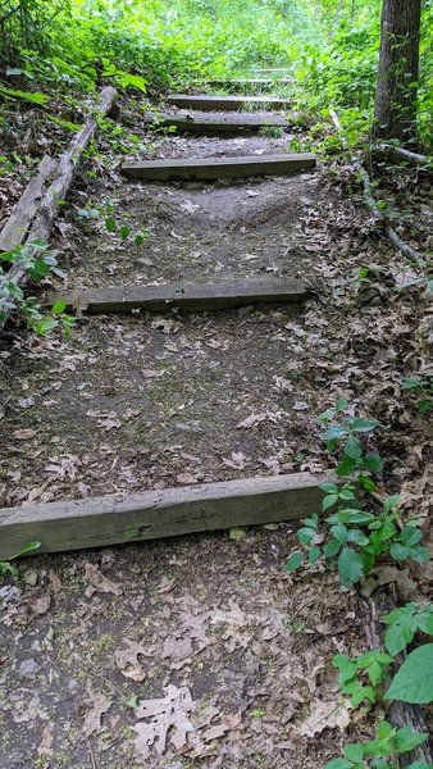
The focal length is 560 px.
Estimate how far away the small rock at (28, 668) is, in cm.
245.1
